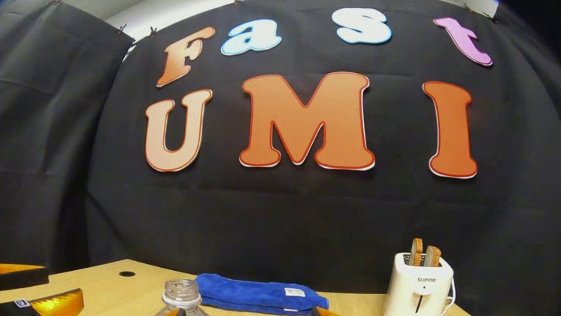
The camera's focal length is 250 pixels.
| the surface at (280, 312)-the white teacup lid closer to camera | not in frame |
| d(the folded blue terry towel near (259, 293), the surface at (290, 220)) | 23.6cm |
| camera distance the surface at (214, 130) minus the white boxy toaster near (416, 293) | 43.0cm |
